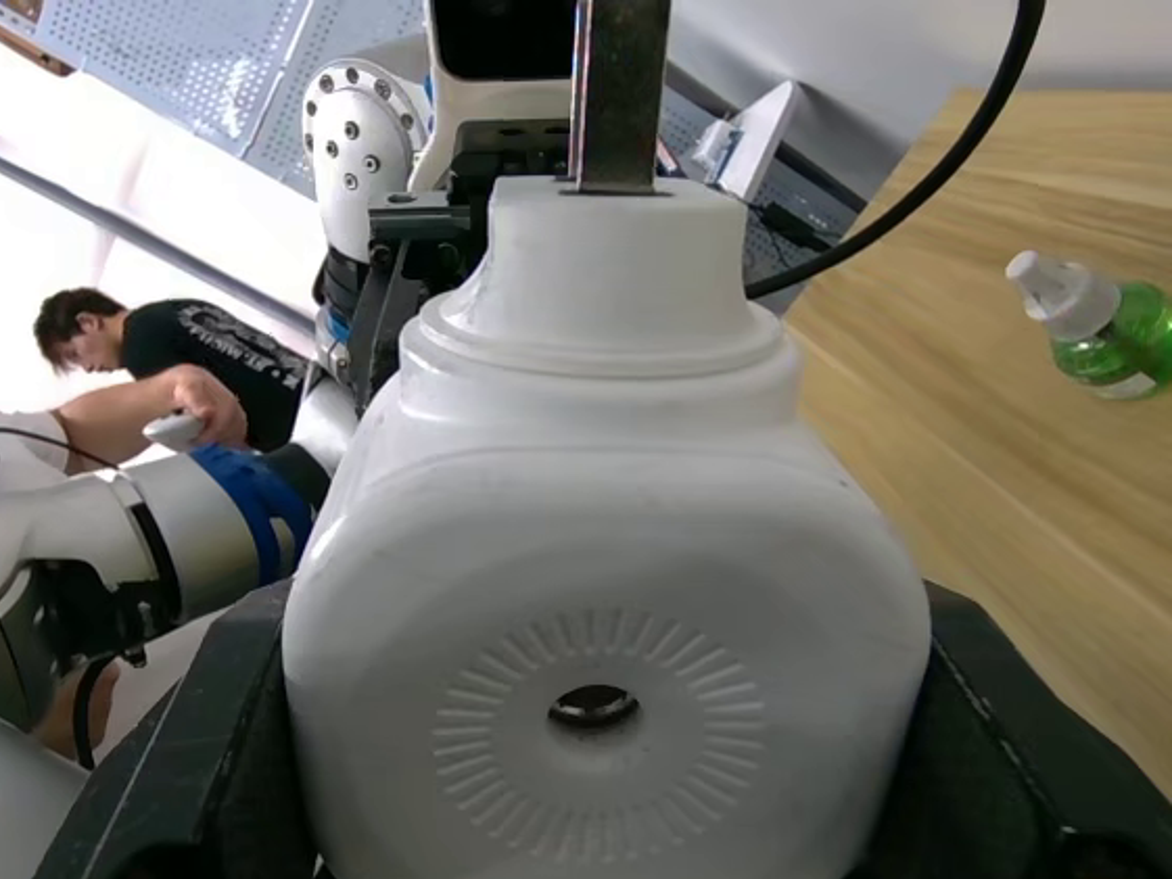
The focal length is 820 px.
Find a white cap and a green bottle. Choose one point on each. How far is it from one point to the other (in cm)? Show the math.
White cap: at (1068, 297), depth ≈ 34.6 cm
Green bottle: at (1110, 328), depth ≈ 34.9 cm
Difference in the image plane ≈ 2.4 cm
Depth difference = 34.9 − 34.6 = 0.3 cm
Distance = √(difference in the image plane² + depth difference²) = √(2.4² + 0.3²) = 2.4 cm
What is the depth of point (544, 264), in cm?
6.6
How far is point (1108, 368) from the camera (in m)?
0.355
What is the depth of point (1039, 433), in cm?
40.6
